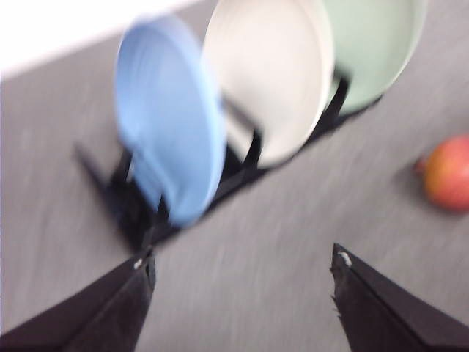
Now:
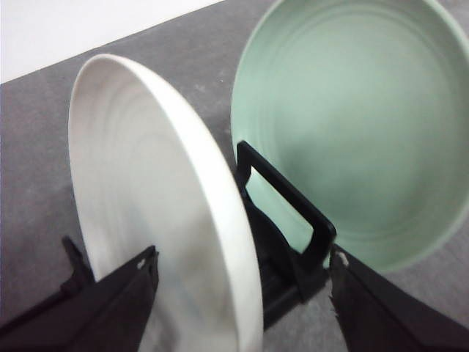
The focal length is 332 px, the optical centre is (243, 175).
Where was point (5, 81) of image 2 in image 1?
[104, 35]
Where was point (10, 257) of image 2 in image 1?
hidden
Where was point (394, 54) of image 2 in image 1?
out of view
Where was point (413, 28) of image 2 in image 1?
out of view
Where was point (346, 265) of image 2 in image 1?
on the gripper
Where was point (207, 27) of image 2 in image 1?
out of view
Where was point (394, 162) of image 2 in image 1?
[378, 44]
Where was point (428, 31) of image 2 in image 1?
out of view
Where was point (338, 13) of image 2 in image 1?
out of view
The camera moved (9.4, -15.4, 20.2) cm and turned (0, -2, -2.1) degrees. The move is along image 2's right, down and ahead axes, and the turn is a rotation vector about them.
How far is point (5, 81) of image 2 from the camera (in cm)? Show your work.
Same point in image 1: (104, 35)
Lens distortion: small
Corrected for the turn = (104, 35) rotated by (0, 2, 2.1) degrees = (123, 32)
Disparity in x = 123 - 5 = 118 px
Pixels from centre = 123 - 243 = -120 px
Depth = (focal length · move right - pixels from centre · move ahead) / disparity = (332 · 9.4 - (-120) · 20.2) / 118 = (3120.8 - (-2424)) / 118 = 5544.8 / 118 = 47.0 cm
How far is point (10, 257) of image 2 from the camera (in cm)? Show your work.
Same point in image 1: hidden, so can't triangulate
Depth ≈ 30.0 cm
